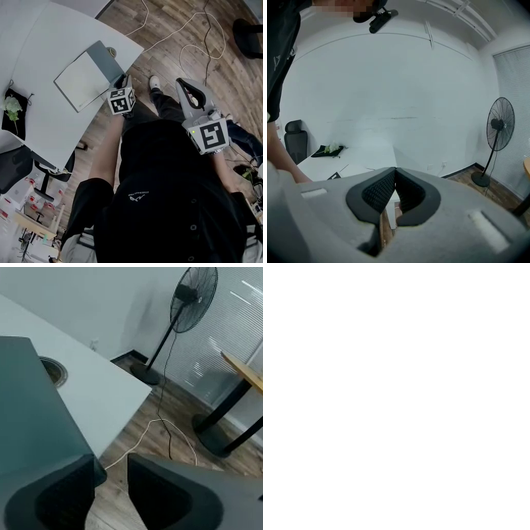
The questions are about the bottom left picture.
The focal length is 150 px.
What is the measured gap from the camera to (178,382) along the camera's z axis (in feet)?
7.127

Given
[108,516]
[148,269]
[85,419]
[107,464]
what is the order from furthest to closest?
[148,269] → [107,464] → [108,516] → [85,419]

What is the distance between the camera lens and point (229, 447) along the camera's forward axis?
1528 millimetres

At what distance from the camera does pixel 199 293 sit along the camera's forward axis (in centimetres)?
127.0

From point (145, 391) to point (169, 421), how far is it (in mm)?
1377

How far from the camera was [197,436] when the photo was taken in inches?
60.70

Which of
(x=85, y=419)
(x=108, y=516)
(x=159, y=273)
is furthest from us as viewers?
(x=159, y=273)

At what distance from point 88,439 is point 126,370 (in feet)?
5.778

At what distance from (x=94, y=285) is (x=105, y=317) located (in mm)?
318

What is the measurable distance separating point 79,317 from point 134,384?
2.721 ft

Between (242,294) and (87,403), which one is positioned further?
(242,294)

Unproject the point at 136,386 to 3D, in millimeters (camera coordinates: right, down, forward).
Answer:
(6, -16, 212)

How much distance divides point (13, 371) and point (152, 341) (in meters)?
2.060

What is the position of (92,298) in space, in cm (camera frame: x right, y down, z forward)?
(-22.3, -60.2, 79.1)

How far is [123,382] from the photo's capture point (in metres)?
0.208

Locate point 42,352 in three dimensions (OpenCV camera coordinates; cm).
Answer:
(-11.9, -6.0, 18.0)

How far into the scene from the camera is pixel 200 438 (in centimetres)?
150.7

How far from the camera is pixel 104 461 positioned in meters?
0.941

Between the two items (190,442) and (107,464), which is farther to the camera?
(190,442)

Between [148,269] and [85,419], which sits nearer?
[85,419]

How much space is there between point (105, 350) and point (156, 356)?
2.151ft

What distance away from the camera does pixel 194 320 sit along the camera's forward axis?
1.443 m

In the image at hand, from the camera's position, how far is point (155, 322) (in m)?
1.849
